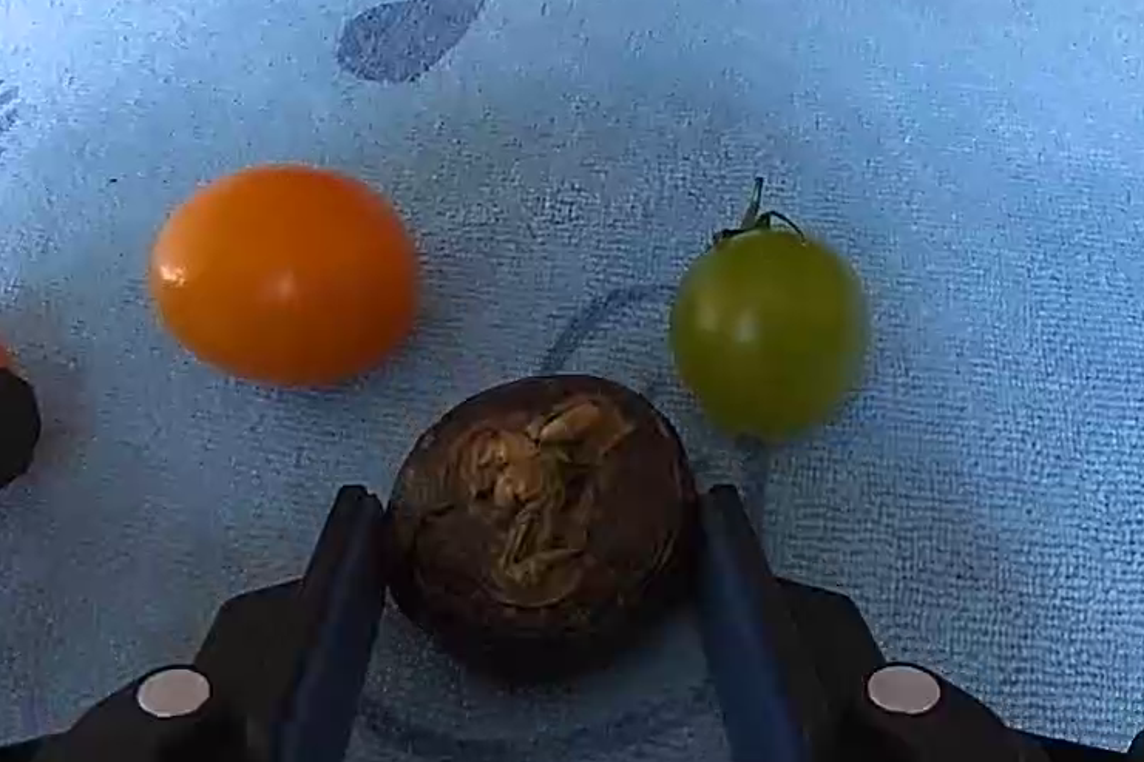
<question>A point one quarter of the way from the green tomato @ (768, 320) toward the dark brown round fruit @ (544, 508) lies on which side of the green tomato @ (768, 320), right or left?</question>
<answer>Left</answer>
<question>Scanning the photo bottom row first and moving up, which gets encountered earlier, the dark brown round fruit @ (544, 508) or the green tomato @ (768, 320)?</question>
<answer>The dark brown round fruit</answer>
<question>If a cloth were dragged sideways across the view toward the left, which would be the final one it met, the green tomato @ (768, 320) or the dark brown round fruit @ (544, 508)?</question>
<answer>The dark brown round fruit</answer>
